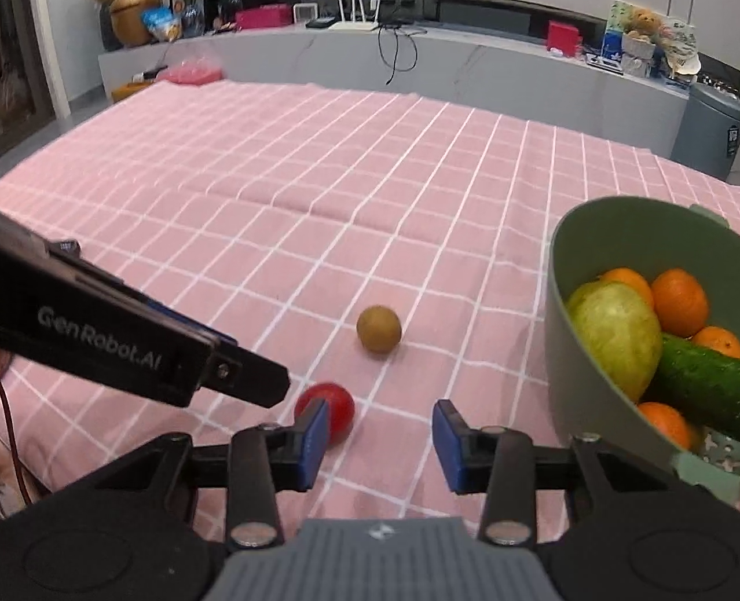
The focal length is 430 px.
distance from camera to the spot at pixel (47,464)? 19.0 cm
Along the viewing direction, how far away is the spot at pixel (516,465)? 8.3 cm
Next: the spot at pixel (413,64) or the spot at pixel (458,453), which is closer to the camera? the spot at pixel (458,453)
What distance is the spot at pixel (423,36) from the camera at? 143.9 cm
How far is the spot at pixel (413,64) from the spot at pixel (47,464)? 171.8 cm
